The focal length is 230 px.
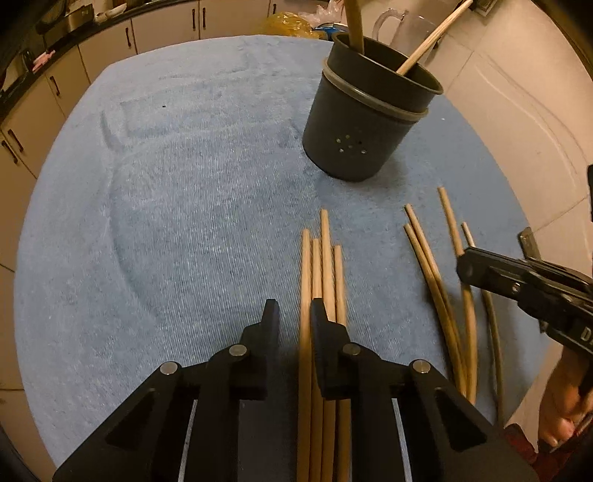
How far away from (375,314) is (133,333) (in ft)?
0.509

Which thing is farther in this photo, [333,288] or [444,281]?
[444,281]

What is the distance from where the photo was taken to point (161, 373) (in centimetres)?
6.2

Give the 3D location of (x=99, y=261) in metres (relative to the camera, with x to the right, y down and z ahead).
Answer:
(-0.136, 0.010, 0.116)

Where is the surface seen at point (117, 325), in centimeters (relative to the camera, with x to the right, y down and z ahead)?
(-11.2, 4.9, 10.5)

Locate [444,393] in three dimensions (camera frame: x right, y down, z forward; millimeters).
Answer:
(50, 49, 53)

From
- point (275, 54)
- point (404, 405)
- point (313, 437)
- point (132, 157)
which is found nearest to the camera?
point (404, 405)

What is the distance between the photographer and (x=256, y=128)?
0.600 ft

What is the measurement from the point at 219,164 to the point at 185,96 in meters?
0.122

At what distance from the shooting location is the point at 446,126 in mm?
271

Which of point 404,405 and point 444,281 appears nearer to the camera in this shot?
point 404,405

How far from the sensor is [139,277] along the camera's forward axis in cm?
12.0

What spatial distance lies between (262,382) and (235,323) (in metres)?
0.060

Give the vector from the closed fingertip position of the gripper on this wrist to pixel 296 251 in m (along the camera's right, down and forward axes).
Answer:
(0.001, -0.032, 0.016)

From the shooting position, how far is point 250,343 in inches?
3.39

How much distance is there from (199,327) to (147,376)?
0.049 m

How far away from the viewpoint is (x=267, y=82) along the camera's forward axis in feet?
0.716

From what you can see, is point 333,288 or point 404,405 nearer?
point 404,405

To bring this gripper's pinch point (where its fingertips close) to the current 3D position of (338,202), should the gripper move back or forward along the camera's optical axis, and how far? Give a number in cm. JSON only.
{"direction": "forward", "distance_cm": 3.6}

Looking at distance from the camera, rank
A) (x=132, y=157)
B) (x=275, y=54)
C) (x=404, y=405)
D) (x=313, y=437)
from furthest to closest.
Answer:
(x=275, y=54)
(x=132, y=157)
(x=313, y=437)
(x=404, y=405)

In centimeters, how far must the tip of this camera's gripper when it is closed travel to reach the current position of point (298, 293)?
0.9

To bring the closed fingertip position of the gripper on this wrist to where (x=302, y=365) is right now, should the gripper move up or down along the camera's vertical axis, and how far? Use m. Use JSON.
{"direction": "down", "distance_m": 0.032}

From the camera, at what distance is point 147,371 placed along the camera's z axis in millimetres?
100

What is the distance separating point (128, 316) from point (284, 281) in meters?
0.103

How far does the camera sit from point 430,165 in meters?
0.213

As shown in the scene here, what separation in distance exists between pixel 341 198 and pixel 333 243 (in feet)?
0.128

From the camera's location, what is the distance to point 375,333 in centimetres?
13.4
